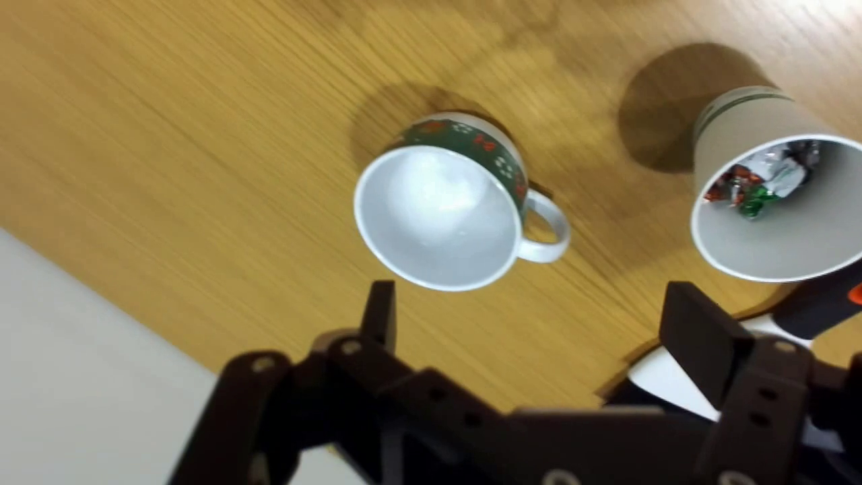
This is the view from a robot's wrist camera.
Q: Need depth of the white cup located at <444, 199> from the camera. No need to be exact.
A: Close to 16 inches.
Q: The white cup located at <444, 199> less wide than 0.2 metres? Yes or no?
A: yes
